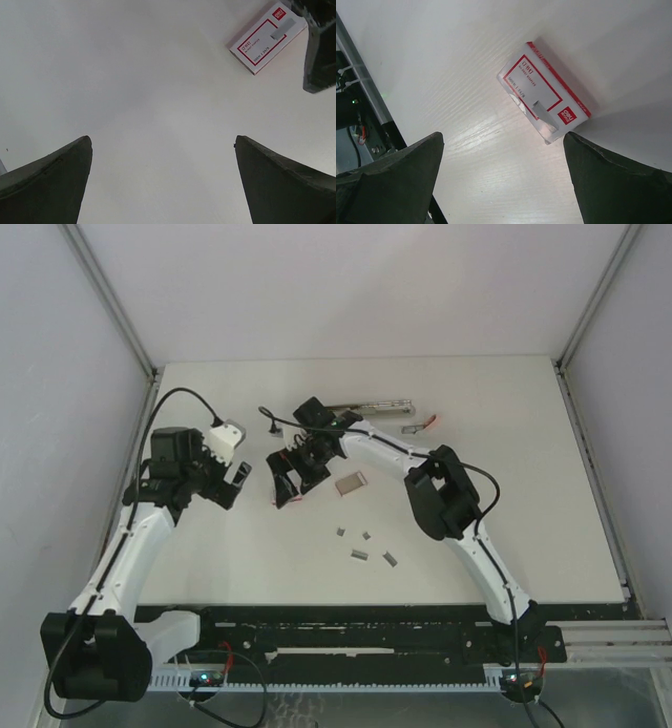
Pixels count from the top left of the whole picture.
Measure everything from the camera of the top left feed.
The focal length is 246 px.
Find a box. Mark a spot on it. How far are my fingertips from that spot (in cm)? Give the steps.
Where the fingertips would meet: at (163, 142), depth ≈ 14.9 cm
Box: at (267, 37), depth ≈ 25.3 cm
Ahead = object depth - fingertip depth = 25.3 - 14.9 = 10.4 cm
Right of the fingertips ≈ 10.6 cm
Down from the fingertips ≈ -9.6 cm
Distance = √(ahead² + right² + down²) = √(10.4² + 10.6² + (-9.6)²) = 17.7 cm
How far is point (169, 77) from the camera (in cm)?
28.8
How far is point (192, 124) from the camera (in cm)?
28.5
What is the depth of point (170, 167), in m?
0.294
